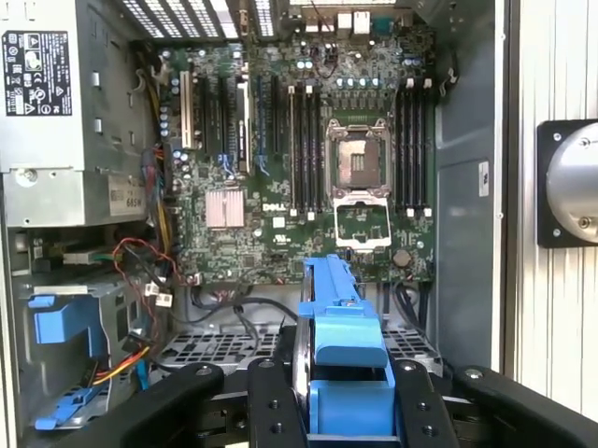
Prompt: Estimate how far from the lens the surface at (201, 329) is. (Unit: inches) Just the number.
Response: 18.0

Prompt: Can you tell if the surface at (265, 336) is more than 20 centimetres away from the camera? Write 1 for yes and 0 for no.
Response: 1

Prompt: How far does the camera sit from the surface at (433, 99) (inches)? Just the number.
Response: 17.0

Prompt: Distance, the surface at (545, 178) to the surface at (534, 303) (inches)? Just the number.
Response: 6.4

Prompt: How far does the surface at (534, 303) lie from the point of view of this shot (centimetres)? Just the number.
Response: 47.6

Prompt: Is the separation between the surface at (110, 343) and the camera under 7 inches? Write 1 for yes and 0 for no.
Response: 0

